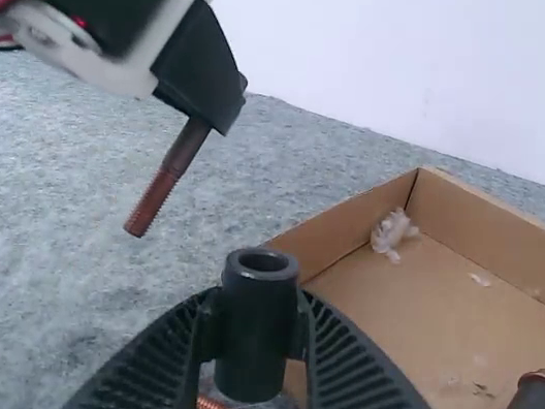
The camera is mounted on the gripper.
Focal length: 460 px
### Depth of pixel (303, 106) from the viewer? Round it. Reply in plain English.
The distance between the lens and pixel (303, 106) is 50cm.

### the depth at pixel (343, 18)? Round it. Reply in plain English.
The photo places pixel (343, 18) at a depth of 43cm.

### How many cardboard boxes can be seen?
There is one cardboard box in view.

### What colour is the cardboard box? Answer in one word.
Brown

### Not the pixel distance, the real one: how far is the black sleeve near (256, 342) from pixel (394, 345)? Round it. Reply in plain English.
The actual distance between the black sleeve near (256, 342) and pixel (394, 345) is close to 12cm.

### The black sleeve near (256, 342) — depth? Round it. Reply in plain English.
The camera depth at the black sleeve near (256, 342) is 11cm.

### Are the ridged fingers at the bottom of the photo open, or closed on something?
Closed on a dark cylinder

